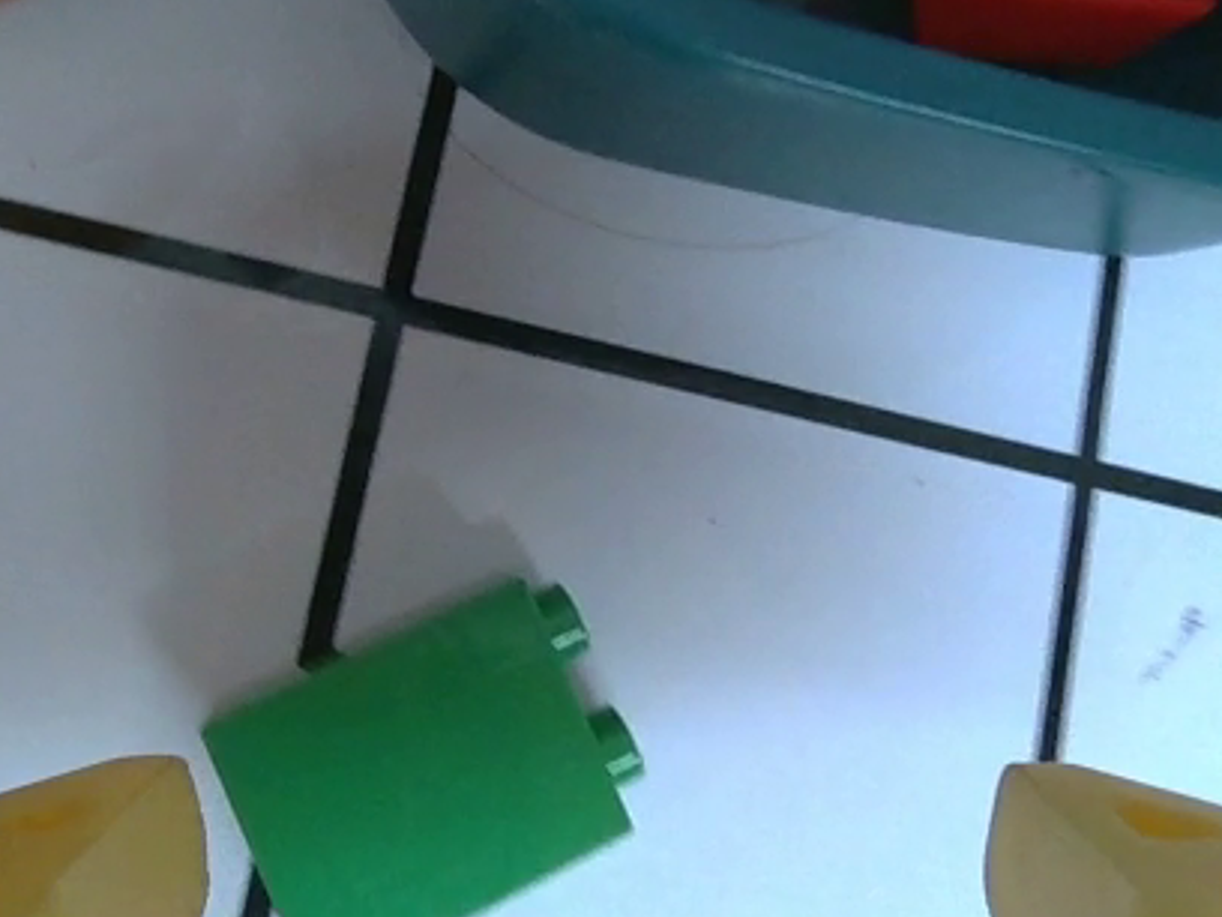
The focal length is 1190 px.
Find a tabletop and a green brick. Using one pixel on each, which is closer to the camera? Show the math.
Tabletop: pixel (795, 561), depth ≈ 15.7 cm
Green brick: pixel (417, 786), depth ≈ 12.9 cm
Compare the depths: 12.9 < 15.7
Answer: green brick
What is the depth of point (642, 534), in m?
0.152
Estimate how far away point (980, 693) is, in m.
0.160
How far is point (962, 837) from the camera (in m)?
0.158
